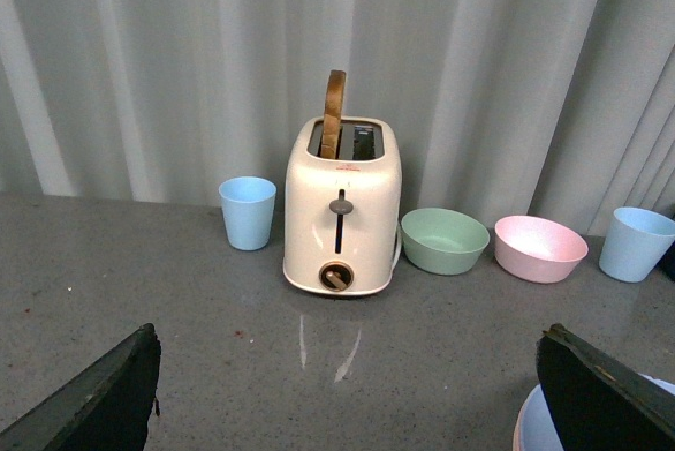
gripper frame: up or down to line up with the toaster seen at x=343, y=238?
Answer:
down
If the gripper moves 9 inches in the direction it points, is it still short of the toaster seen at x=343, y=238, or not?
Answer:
yes
